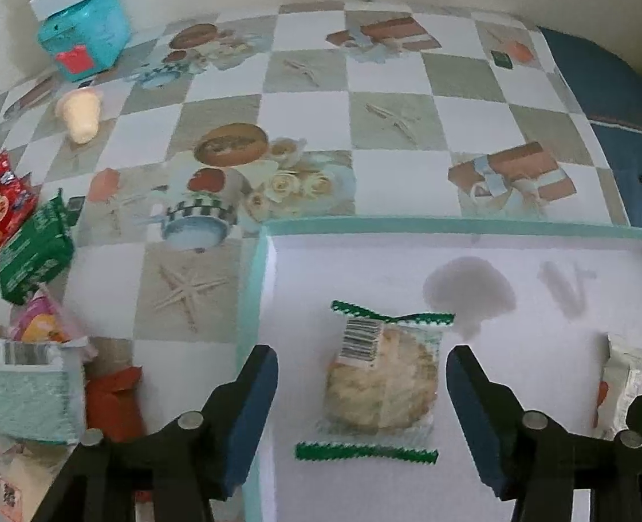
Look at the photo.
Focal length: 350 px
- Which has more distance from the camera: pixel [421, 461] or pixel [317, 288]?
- Pixel [317, 288] is the more distant one.
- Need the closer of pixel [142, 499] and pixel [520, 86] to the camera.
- Pixel [142, 499].
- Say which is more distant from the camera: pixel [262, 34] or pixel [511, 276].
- Pixel [262, 34] is more distant.
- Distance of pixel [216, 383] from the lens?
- 0.174 metres from the camera.
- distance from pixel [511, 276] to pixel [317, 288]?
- It comes to 0.113 metres.
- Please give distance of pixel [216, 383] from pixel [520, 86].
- approx 0.329 metres
